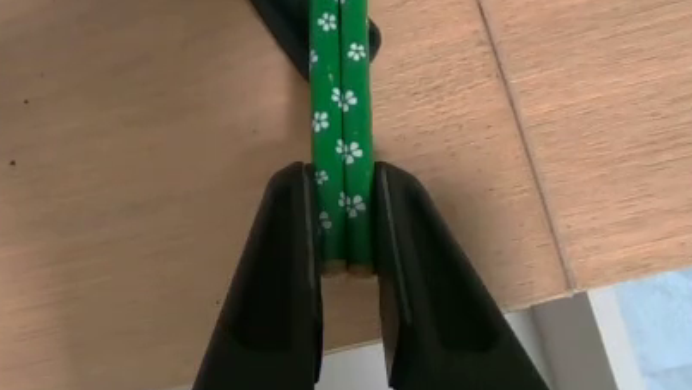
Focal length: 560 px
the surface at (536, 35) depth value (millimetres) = 149
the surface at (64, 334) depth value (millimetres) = 141
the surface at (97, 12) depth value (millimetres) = 159
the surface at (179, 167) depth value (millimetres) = 151
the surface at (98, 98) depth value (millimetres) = 155
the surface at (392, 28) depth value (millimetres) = 148
